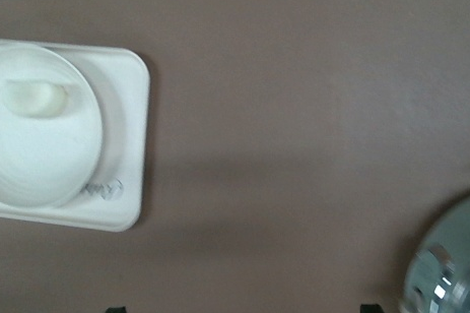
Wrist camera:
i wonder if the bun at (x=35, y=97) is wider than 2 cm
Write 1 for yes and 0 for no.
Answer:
1
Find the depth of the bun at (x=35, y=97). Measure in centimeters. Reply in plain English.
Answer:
From the viewpoint of this photo, the bun at (x=35, y=97) is 46.6 cm away.
